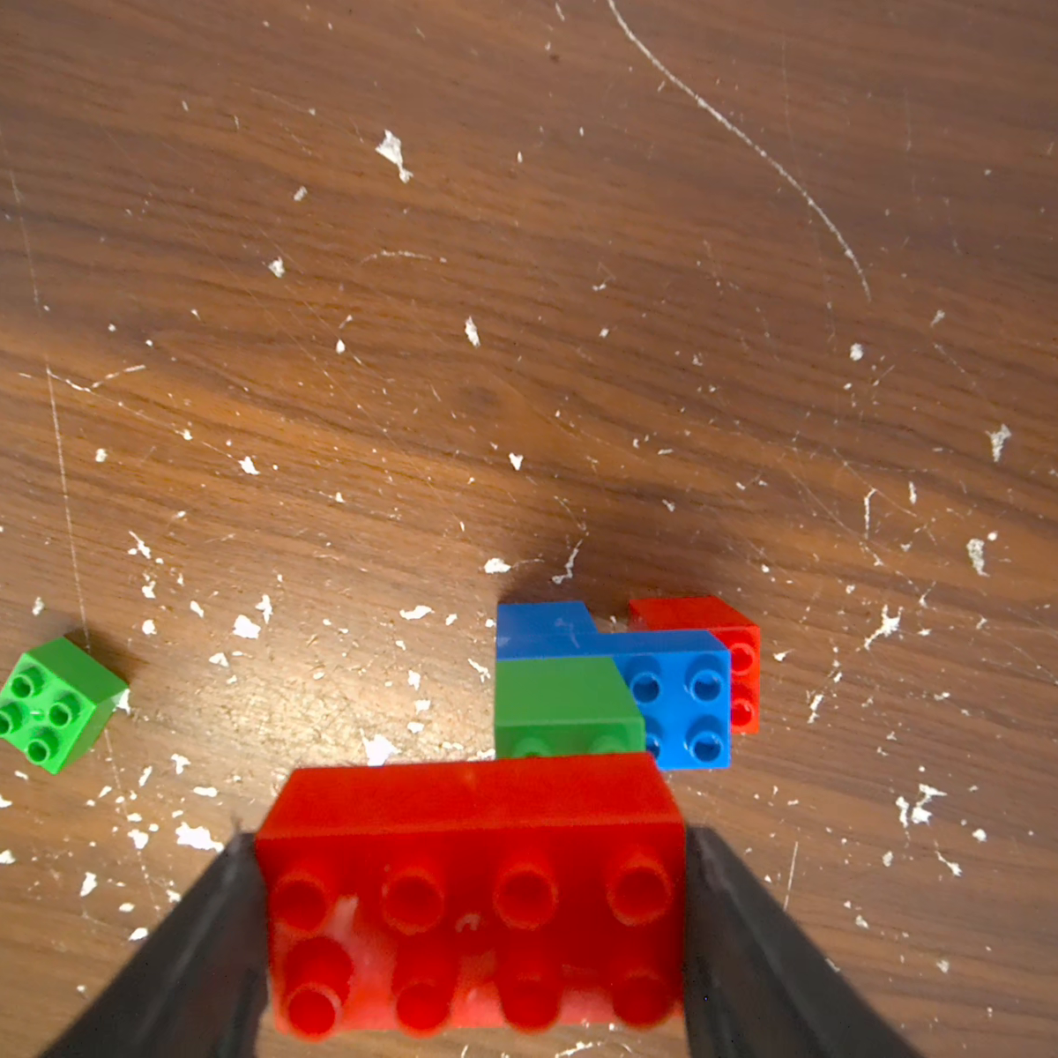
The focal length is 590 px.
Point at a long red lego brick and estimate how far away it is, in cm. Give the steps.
Position in the image: (472, 890)
Edge pixels: (268, 905), (682, 888)
Size in the image = √((682 − 268)² + (905 − 888)²) = 414 px
Physical size ≈ 5.7 cm
Distance from the camera = focal length × physical size ÷ size in the image = 590 × 5.7 ÷ 414 = 8.1 cm
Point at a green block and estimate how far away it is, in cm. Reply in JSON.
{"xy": [61, 696], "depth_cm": 21.3}
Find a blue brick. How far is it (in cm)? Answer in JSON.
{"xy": [672, 666], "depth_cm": 15.8}
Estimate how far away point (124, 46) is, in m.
0.204
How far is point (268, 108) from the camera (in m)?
0.204
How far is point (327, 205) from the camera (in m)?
0.206
